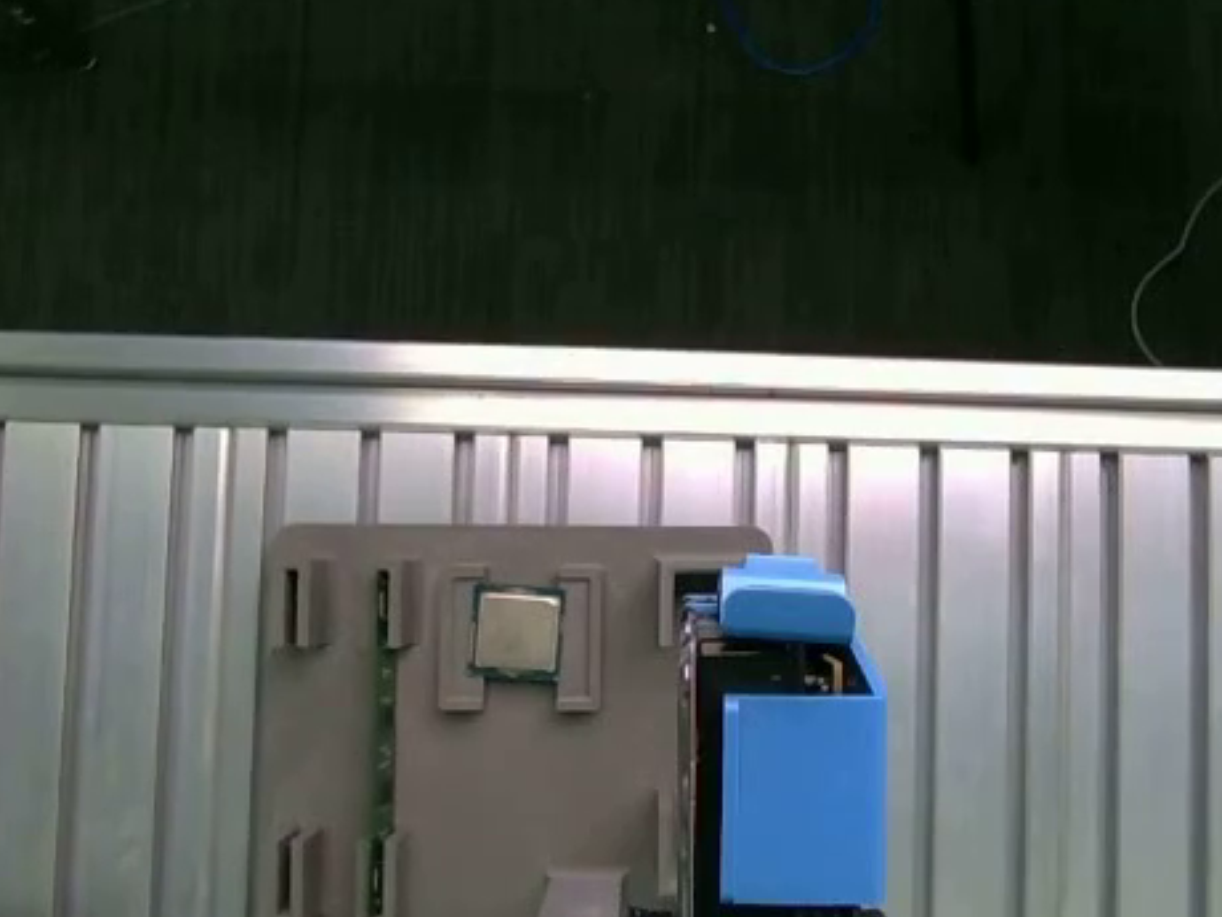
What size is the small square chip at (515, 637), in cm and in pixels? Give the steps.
True size ≈ 3.6 cm
Opposite edges: (513, 677), (518, 587)
Size in the image = √((518 - 513)² + (677 - 587)²) = 90 px
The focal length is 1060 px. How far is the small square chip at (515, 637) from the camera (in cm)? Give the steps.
Depth = focal length × true size / size in the image = 1060 × 3.6 / 90 = 42.4 cm
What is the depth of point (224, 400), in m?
0.440
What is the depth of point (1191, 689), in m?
0.449
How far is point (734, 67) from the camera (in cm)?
127.8
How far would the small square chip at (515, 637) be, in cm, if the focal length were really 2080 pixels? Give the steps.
Depth = focal length × true size / size in the image = 2080 × 3.6 / 90 = 83.2 cm
